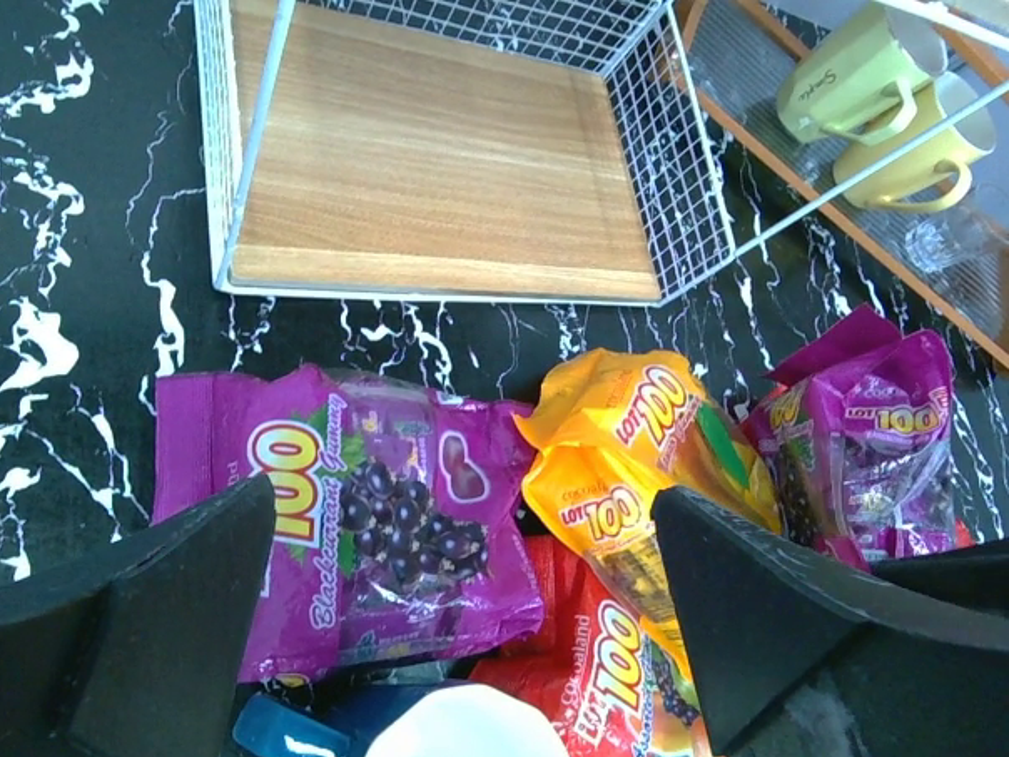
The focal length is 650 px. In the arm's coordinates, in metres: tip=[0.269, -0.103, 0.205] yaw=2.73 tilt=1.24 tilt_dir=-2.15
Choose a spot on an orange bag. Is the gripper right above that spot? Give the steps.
Orange bag: at (642, 460)
Where the gripper would land: (334, 548)
Gap right in the image ≈ 0.142 m
Gap up in the image ≈ 0.049 m
Image right, in the arm's axes = (cos(yaw), sin(yaw)) = (cos(2.73), sin(2.73)) = (-0.916, 0.400)
Image up, in the arm's axes = (-sin(yaw), cos(yaw)) = (-0.400, -0.916)
Move = gap right · image right + gap up · image up = 0.142 · (-0.916, 0.400) + 0.049 · (-0.400, -0.916) = (-0.150, 0.012) m
Target = tip + move = (0.269, -0.103) + (-0.150, 0.012) = (0.119, -0.091) m
Distance to move = √((-0.150)² + 0.012²) = 0.150 m
Lined up (within 0.02 m)? 0.150 ≥ 0.02, so no
